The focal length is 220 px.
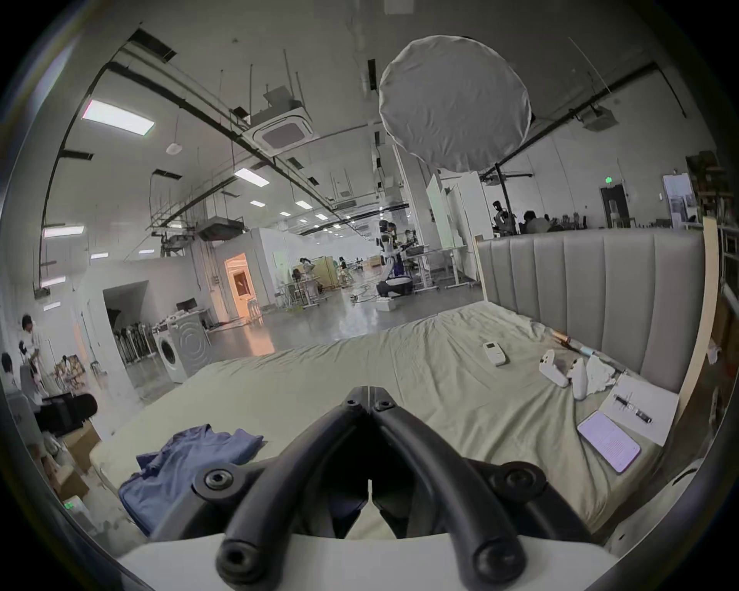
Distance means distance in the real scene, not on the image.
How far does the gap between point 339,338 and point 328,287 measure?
4.741 meters

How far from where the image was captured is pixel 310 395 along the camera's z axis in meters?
0.688

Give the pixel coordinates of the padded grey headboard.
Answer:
(592, 304)

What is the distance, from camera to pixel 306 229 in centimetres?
767.1

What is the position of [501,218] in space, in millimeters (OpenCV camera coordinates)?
(2985, -1749, 4193)

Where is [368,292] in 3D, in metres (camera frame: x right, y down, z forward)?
(-0.042, -0.090, 5.553)

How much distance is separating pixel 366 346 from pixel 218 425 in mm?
727

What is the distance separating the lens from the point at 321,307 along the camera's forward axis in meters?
5.415

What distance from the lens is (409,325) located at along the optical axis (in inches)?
45.38

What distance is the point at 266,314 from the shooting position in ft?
21.367

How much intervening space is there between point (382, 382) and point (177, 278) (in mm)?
8308

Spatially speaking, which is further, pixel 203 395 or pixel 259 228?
pixel 259 228

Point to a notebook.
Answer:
(609, 446)

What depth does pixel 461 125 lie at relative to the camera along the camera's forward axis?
2.856ft

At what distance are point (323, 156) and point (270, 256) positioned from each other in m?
4.046

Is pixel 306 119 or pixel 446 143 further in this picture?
pixel 306 119

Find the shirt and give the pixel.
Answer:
(188, 469)

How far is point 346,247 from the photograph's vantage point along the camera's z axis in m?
7.461

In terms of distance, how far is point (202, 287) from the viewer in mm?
6331

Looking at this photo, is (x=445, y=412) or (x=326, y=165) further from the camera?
(x=326, y=165)
